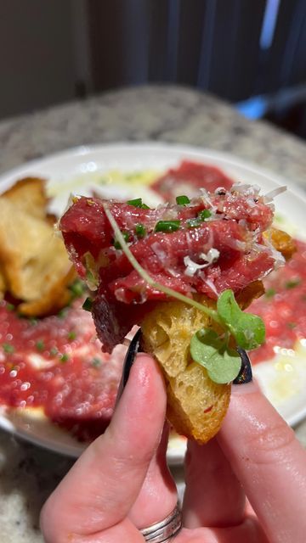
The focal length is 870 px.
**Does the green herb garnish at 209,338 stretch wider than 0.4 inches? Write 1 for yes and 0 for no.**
1

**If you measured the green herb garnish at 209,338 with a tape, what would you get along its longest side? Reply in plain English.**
It's 2.2 inches long.

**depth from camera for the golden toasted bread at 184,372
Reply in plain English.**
9.6 inches or so.

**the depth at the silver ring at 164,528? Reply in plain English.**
The camera is 10.6 inches from the silver ring at 164,528.

